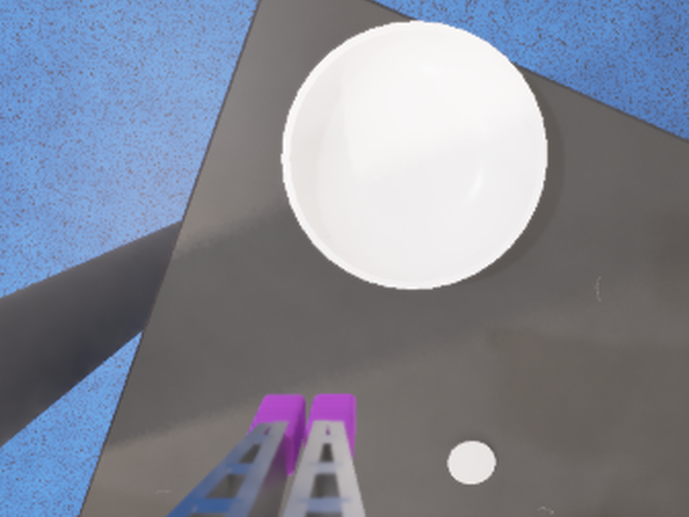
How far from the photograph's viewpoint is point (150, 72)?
882 mm

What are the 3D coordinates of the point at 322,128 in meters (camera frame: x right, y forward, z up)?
(-0.009, 0.239, 0.058)

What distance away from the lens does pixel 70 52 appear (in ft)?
2.90

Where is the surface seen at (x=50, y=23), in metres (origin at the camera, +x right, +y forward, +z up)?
(-0.458, 0.876, 0.370)

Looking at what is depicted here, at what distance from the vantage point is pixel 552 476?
0.28 m

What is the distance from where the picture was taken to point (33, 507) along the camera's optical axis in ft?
3.54

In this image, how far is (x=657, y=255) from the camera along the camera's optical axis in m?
0.25

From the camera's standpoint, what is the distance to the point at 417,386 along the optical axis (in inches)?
10.87

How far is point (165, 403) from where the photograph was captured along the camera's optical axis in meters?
0.29

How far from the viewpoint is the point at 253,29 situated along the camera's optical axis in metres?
0.24

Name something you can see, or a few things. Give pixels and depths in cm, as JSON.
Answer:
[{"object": "bowl", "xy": [415, 154], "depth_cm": 24.6}, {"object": "coin", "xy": [470, 462], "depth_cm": 28.1}]
